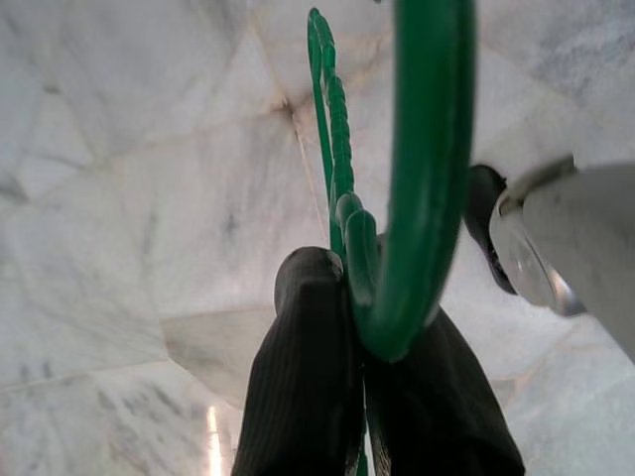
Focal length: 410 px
Give the depth of the point at (581, 265) relative to the camera.

20.1 cm

I'd like the distance from the camera to the point at (223, 66).

63.1 cm

What is the depth value of the point at (441, 317)?

7.1 cm

